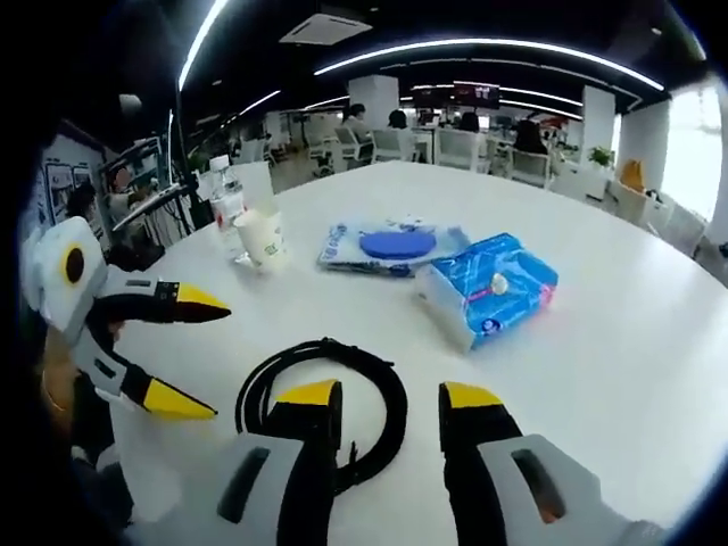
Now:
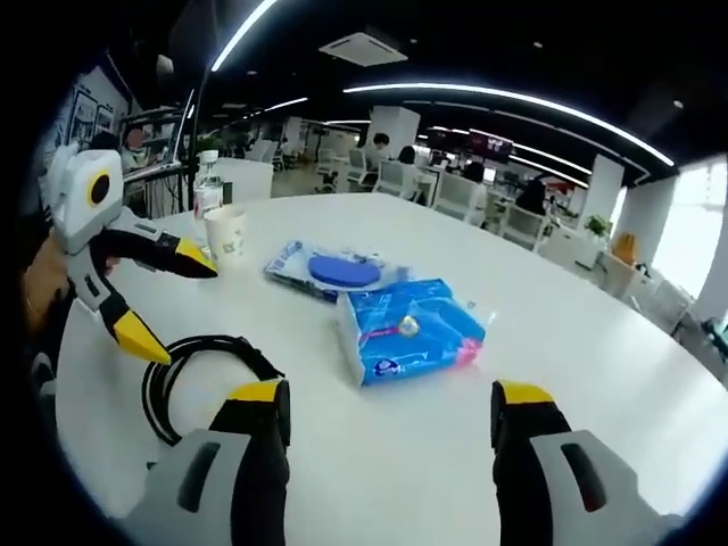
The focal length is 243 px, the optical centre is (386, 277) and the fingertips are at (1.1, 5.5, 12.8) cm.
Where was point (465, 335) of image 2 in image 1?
[542, 282]
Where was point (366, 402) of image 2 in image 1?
[477, 365]
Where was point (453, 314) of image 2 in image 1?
[529, 263]
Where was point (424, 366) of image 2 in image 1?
[517, 318]
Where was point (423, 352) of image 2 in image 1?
[515, 304]
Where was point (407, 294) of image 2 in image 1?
[489, 252]
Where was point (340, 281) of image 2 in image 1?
[400, 254]
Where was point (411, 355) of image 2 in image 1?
[506, 310]
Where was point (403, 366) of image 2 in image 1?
[503, 322]
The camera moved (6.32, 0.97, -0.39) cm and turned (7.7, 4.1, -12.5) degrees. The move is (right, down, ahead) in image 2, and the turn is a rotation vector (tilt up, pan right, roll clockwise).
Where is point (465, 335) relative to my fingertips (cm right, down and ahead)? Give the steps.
Same point in image 1: (542, 282)
Lens distortion: too large to triangulate
Depth by eye ≈ 23.2 cm
Right of the camera ≈ 7.9 cm
Down from the camera ≈ 5.9 cm
Offset = (right, down, depth) − fingertips = (7.9, 5.9, 23.2) − (1.1, 5.5, 12.8) = (6.8, 0.4, 10.4) cm
Is that point where the fingertips would close? no
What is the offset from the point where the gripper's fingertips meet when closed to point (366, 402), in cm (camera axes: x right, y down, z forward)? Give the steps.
Same point in image 1: (477, 365)
Lens distortion: too large to triangulate
Depth by eye ≈ 19.2 cm
Right of the camera ≈ -1.8 cm
Down from the camera ≈ 11.0 cm
Offset = (right, down, depth) − fingertips = (-1.8, 11.0, 19.2) − (1.1, 5.5, 12.8) = (-2.9, 5.5, 6.4) cm
Is that point where the fingertips would close? no
